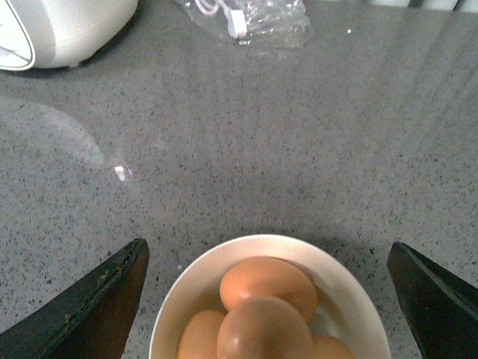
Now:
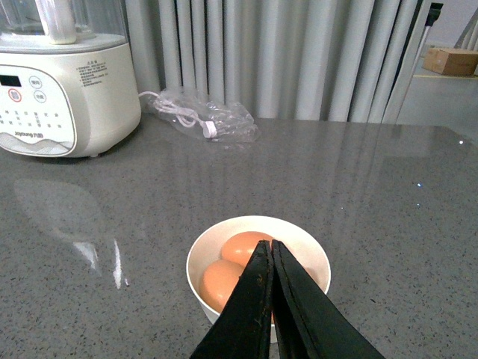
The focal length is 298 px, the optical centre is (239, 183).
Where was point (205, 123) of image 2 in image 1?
[231, 14]
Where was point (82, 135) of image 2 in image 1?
[41, 42]
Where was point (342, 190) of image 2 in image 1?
[428, 154]
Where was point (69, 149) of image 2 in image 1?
[28, 61]
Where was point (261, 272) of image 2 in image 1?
on the gripper
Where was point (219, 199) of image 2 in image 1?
[237, 157]
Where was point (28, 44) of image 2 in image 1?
out of view
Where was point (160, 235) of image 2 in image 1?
[147, 221]
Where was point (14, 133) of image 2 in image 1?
out of view
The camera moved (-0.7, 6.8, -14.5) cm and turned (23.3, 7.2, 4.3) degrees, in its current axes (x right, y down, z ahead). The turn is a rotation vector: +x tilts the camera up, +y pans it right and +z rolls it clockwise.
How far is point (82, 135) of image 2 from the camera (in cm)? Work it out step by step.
Same point in image 1: (41, 42)
Lens distortion: small
With the camera's turn undone = (41, 42) rotated by (-23.3, -7.2, -4.3) degrees = (-2, 182)
Disparity in x = -2 - 82 = -84 px
Pixels from centre = -2 - 239 = -241 px
Depth = (focal length * move right - pixels from centre * move ahead) / disparity = (298 * (-0.7) - (-241) * (-14.5)) / (-84) = (-208.6 - 3494.5) / (-84) = -3703.1 / (-84) = 44.1 cm
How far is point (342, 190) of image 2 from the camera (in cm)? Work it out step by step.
Same point in image 1: (428, 154)
Lens distortion: small
With the camera's turn undone = (428, 154) rotated by (-23.3, -7.2, -4.3) degrees = (386, 263)
Disparity in y = 263 - 190 = 73 px
Pixels from centre = 263 - 183 = 80 px
Depth = (focal length * move down - pixels from centre * move ahead) / disparity = (298 * 6.8 - 80 * (-14.5)) / 73 = (2026.4 - (-1160)) / 73 = 3186.4 / 73 = 43.6 cm
